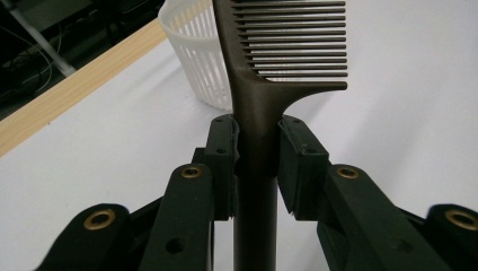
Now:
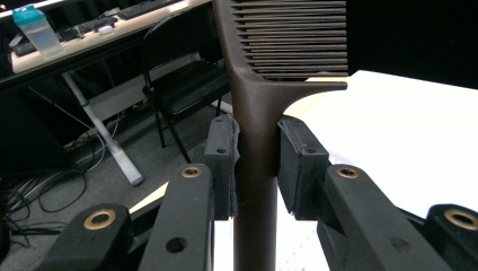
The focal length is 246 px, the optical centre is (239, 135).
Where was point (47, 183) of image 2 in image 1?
out of view
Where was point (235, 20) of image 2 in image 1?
moved
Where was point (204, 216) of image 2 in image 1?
on the gripper
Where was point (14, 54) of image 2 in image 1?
out of view
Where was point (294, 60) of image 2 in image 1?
moved
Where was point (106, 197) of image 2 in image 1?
hidden
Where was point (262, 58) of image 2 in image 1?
moved
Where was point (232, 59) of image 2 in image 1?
moved
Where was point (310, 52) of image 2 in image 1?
moved
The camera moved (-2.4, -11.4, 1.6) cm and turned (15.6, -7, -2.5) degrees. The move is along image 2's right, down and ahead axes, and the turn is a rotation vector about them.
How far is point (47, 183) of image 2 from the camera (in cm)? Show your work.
In image 1: out of view, so can't triangulate
Depth ~ 147.7 cm
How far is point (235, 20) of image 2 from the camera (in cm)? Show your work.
In image 1: it moved, so can't triangulate
Depth ~ 9.6 cm
